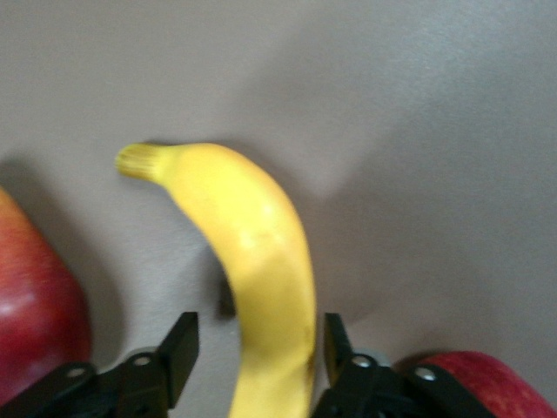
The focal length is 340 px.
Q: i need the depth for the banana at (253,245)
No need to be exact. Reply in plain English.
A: Around 0.13 m.
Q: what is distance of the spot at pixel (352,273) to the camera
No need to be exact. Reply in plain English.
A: Somewhere near 0.17 m.
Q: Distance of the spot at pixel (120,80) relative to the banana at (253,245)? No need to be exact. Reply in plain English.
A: I'd say 0.11 m.
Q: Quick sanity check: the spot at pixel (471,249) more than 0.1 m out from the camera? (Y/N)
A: Y
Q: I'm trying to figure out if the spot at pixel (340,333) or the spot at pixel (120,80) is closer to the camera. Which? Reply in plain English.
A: The spot at pixel (340,333) is in front.
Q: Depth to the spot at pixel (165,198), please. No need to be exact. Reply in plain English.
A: Estimated at 0.17 m.
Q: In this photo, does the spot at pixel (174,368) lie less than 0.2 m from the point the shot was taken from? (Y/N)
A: Y
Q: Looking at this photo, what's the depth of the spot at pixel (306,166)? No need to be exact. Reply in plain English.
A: The depth is 0.16 m.
